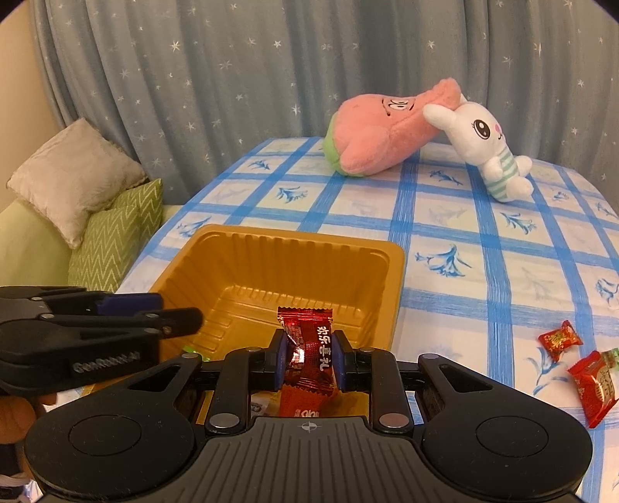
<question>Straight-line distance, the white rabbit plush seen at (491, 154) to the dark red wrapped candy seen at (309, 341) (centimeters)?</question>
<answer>36.8 centimeters</answer>
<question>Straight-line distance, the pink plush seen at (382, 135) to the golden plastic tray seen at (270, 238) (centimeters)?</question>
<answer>23.7 centimeters</answer>
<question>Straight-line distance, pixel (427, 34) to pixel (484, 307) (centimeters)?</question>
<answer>50.6 centimeters</answer>
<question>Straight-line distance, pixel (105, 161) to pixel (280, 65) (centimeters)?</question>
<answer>73.1 centimeters</answer>
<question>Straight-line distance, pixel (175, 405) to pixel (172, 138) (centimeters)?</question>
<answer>105.3 centimeters</answer>
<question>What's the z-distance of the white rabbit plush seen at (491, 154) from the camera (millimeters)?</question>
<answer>322 millimeters</answer>
